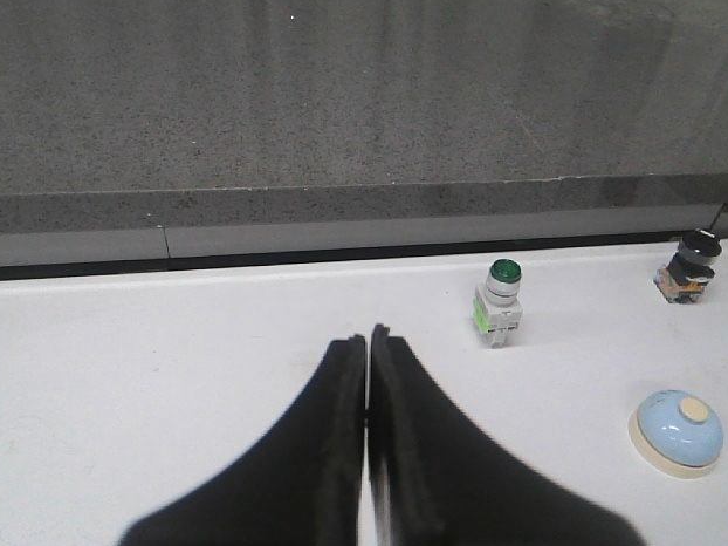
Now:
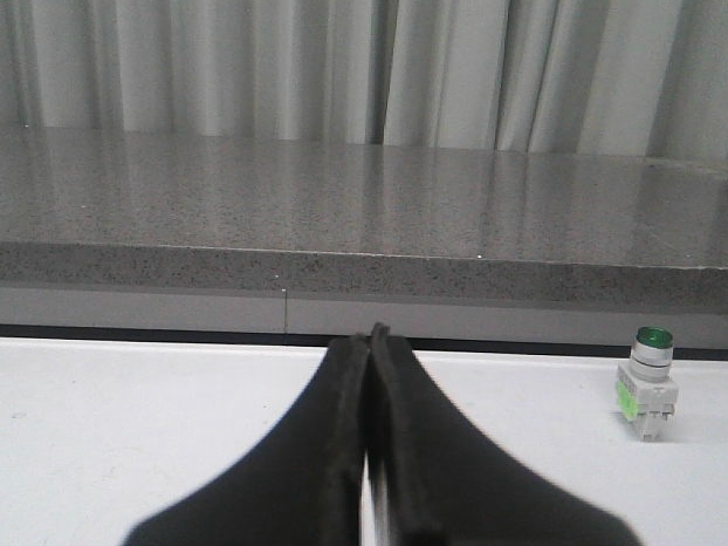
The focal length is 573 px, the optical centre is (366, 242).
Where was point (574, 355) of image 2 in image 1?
[446, 254]
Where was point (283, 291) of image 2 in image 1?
[159, 227]
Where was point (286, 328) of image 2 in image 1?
[165, 254]
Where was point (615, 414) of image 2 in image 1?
[471, 320]
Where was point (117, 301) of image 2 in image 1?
out of view
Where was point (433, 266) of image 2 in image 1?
[311, 195]
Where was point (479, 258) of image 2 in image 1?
[356, 183]
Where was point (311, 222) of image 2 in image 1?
[182, 135]
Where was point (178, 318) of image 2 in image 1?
[52, 255]
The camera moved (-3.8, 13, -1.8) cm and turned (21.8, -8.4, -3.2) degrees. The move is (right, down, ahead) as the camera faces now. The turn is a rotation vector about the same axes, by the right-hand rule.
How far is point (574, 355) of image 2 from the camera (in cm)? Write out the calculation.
Match in image 1: (446, 254)
Lens distortion: small
Without the rotation = (446, 254) rotated by (-21.8, 8.4, 3.2) degrees = (539, 498)
Parallax in y = 498 − 355 = 143 px
Pixels from centre = 498 − 242 = 256 px
Depth = (focal length × move down − pixels from centre × move ahead) ÷ parallax = (573 × 13 − 256 × (-1.8)) ÷ 143 = (7449 − (-460.8)) ÷ 143 = 7909.8 ÷ 143 = 55.3 cm
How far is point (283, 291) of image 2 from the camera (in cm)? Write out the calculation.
Match in image 1: (159, 227)
Lens distortion: small
Without the rotation = (159, 227) rotated by (-21.8, 8.4, 3.2) degrees = (236, 440)
Parallax in y = 440 − 291 = 149 px
Pixels from centre = 440 − 242 = 198 px
Depth = (focal length × move down − pixels from centre × move ahead) ÷ parallax = (573 × 13 − 198 × (-1.8)) ÷ 149 = (7449 − (-356.4)) ÷ 149 = 7805.4 ÷ 149 = 52.4 cm
